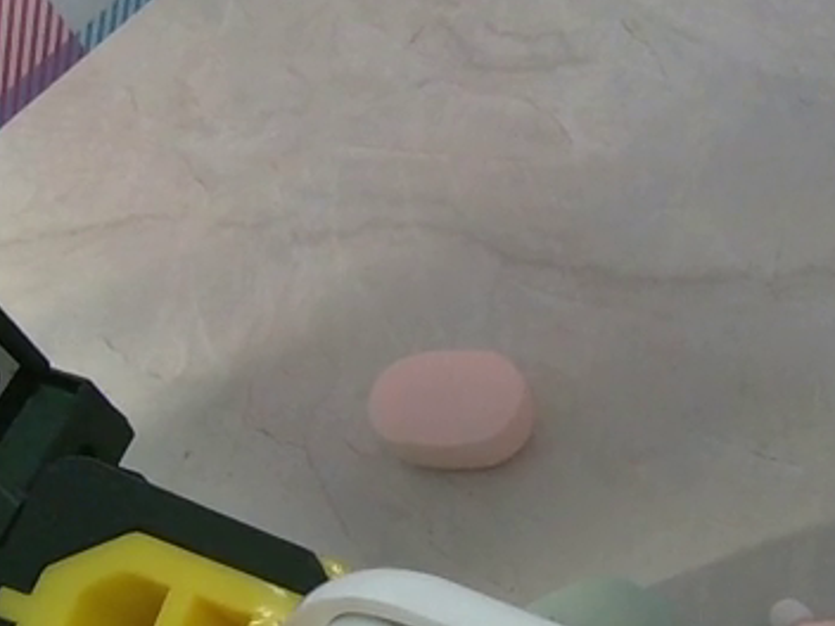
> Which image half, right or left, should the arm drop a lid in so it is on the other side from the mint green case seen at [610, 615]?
left
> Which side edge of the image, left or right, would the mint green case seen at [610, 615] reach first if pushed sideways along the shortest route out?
right
